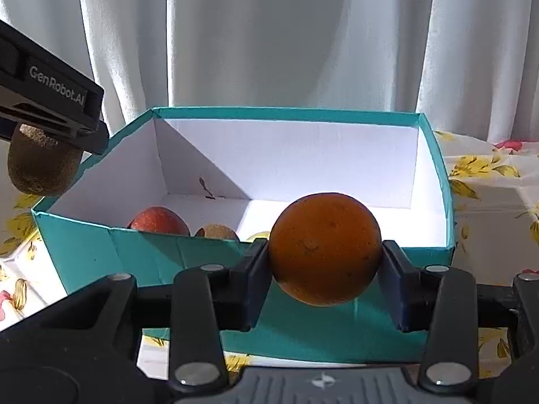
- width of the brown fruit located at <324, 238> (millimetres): 34
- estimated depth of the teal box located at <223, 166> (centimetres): 45.4
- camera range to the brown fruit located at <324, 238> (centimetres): 12.2
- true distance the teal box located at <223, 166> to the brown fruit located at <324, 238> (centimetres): 34.9
